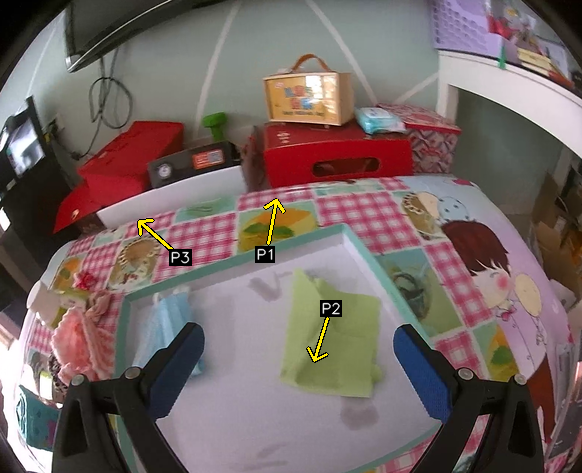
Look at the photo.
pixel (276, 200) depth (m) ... 0.362
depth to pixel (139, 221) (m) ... 0.389
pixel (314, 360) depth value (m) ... 0.163
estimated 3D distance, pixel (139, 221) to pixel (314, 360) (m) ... 0.421
